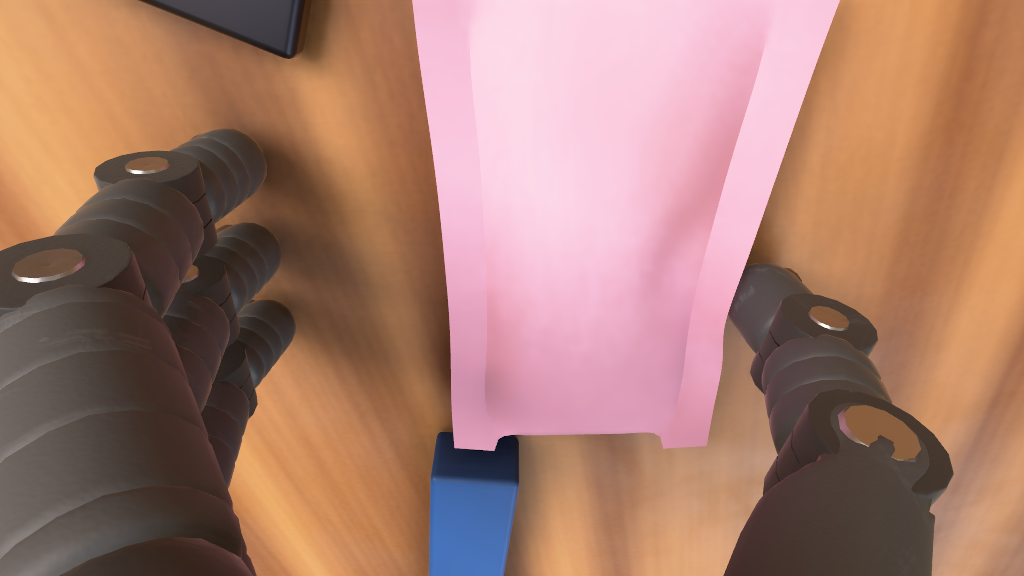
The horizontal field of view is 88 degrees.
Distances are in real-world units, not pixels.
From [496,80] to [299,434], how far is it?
5.46 inches

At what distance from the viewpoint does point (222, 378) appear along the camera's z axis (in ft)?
0.382

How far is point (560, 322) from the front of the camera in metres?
0.130

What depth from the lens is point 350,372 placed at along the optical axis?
166 mm

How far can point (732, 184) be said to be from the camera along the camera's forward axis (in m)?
0.121

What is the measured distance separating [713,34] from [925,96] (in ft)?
0.189

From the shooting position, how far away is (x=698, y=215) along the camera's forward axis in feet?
0.404

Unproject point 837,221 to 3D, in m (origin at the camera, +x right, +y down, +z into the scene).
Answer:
(0.083, -0.017, 0.136)

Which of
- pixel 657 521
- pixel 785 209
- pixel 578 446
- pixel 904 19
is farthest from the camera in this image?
pixel 657 521

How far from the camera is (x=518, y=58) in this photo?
10.1cm

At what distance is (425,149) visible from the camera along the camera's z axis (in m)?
0.126

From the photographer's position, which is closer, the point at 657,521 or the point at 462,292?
the point at 462,292

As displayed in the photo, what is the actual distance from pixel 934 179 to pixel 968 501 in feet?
0.485

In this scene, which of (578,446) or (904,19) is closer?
(904,19)

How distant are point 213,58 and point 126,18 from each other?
0.057ft

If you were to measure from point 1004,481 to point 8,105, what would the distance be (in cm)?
32.4

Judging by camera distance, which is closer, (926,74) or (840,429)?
(840,429)

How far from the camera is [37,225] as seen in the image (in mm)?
138

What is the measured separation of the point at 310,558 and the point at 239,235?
16.6 centimetres

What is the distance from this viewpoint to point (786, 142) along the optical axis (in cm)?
11.2

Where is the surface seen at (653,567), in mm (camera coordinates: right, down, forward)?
(61, 121, 230)

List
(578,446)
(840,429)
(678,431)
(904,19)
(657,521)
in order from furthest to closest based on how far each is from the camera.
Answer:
(657,521) > (578,446) > (678,431) > (904,19) > (840,429)

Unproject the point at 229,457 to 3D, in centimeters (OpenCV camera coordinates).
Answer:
(-5.7, 3.4, 10.8)
